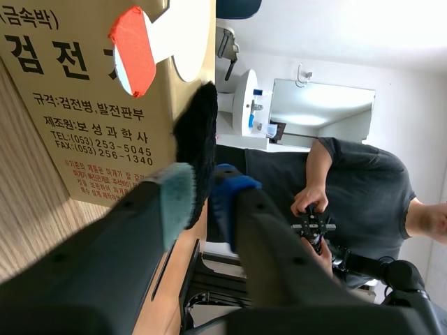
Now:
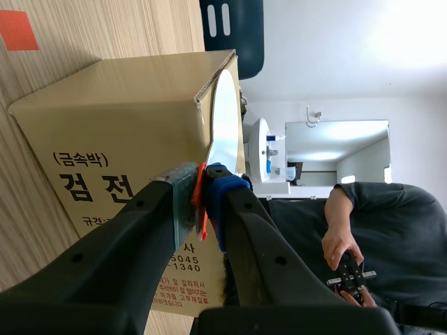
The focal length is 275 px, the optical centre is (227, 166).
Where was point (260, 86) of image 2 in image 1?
[253, 33]
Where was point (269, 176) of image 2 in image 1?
[250, 130]
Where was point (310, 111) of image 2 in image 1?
[301, 70]
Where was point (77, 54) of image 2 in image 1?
out of view
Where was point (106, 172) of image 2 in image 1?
[57, 37]
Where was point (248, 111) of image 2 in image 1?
[239, 60]
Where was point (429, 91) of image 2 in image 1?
[421, 68]
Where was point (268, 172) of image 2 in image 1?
[250, 126]
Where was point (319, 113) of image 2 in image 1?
[310, 73]
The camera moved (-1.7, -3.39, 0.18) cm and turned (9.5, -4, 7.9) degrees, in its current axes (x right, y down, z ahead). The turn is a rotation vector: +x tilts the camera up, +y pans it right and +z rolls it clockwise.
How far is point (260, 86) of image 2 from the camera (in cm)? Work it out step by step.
Same point in image 1: (253, 33)
Lens distortion: small
Without the rotation = (253, 33) rotated by (-9.5, 4, -7.9) degrees = (256, 81)
Disparity in y = 81 - 86 = -5 px, too small to triangulate
Estimated depth: about 225.8 cm
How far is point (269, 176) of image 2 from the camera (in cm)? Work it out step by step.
Same point in image 1: (250, 130)
Lens distortion: small
Without the rotation = (250, 130) rotated by (-9.5, 4, -7.9) degrees = (267, 171)
Disparity in y = 171 - 176 = -5 px, too small to triangulate
Estimated depth: about 235.5 cm
